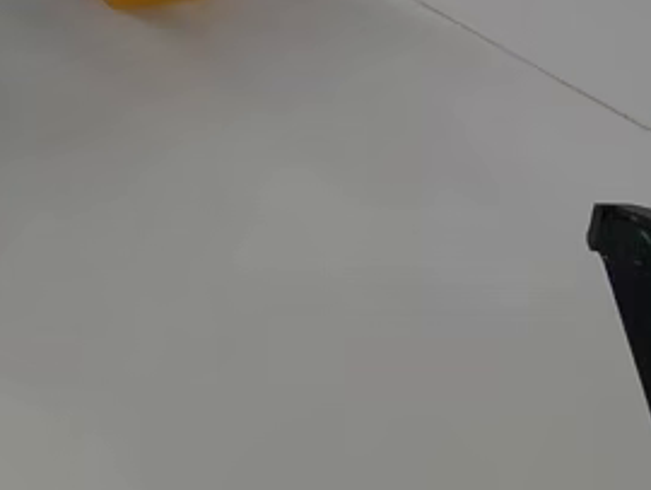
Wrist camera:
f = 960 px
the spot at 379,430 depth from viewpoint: 10 inches
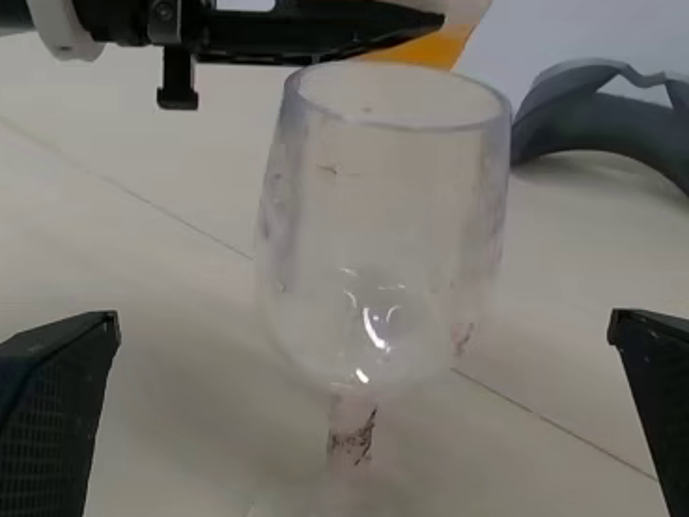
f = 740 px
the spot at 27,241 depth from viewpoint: 16 inches
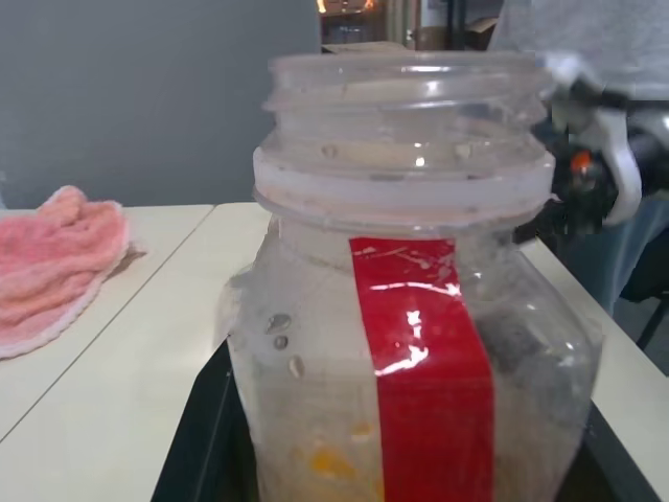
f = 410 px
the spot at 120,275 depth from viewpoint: 16 inches
